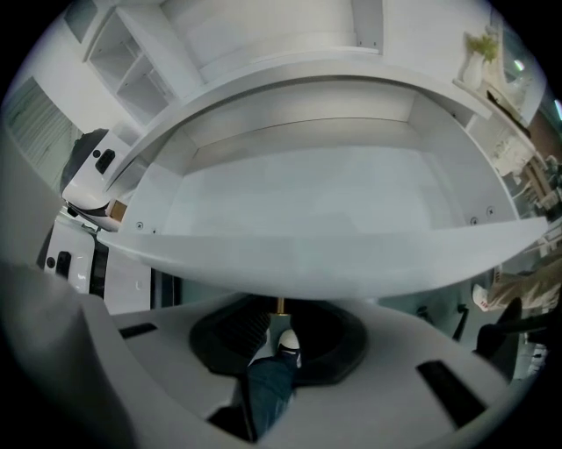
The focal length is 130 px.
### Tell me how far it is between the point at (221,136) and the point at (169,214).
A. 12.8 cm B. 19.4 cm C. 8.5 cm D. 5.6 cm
B. 19.4 cm

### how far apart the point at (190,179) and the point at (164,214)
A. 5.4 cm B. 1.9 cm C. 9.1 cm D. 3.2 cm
C. 9.1 cm

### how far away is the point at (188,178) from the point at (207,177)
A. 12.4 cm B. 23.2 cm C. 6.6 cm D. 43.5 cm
C. 6.6 cm

